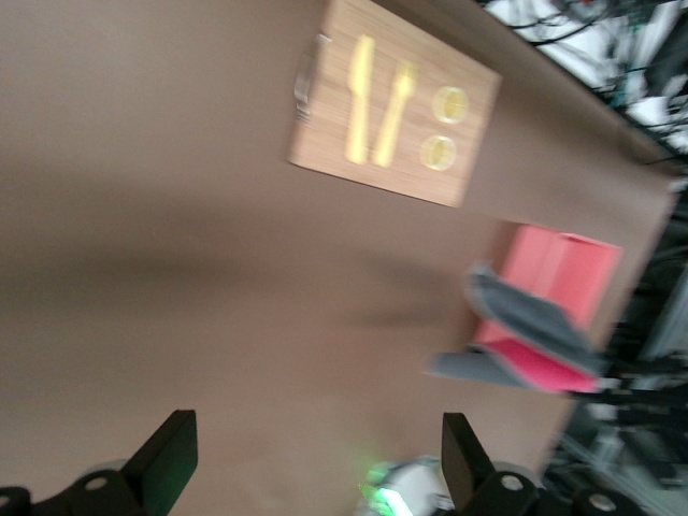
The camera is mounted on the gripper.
the spot at (575, 340) camera distance - 0.562 m.
straight-line distance the spot at (55, 312) to the spot at (575, 340) - 0.681 m.
distance camera to the spot at (309, 287) - 0.701 m.
distance camera to the spot at (58, 414) - 0.566 m.
closest to lens, the spot at (387, 362) or the spot at (55, 312) - The spot at (55, 312).
the spot at (660, 84) / the spot at (620, 101) distance - 0.159 m.
the spot at (387, 362) distance from the spot at (58, 414) - 0.567 m.
